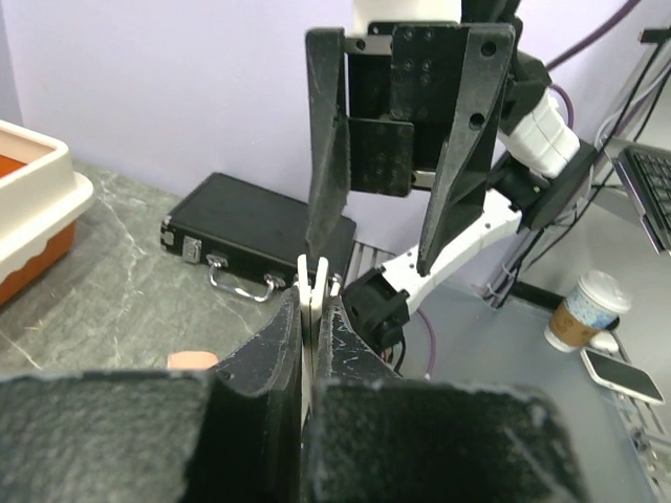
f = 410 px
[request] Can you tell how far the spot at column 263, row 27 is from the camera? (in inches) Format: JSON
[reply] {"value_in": 25.5}
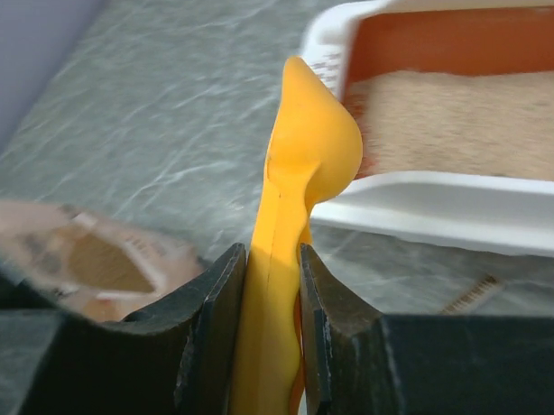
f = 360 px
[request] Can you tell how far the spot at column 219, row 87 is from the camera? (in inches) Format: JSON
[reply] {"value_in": 23.1}
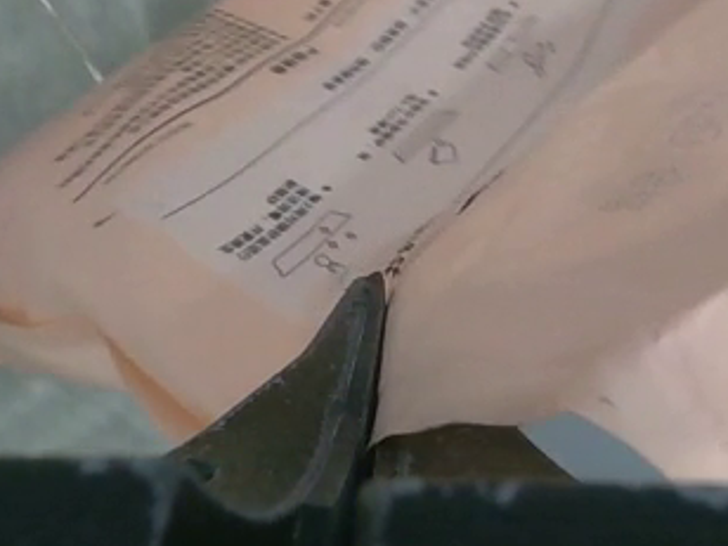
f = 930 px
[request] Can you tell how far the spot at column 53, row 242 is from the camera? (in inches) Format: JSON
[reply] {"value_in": 9.1}
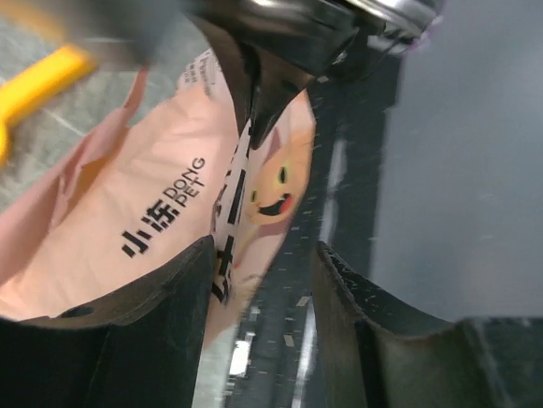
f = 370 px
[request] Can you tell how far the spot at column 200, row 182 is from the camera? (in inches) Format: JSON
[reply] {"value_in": 7.7}
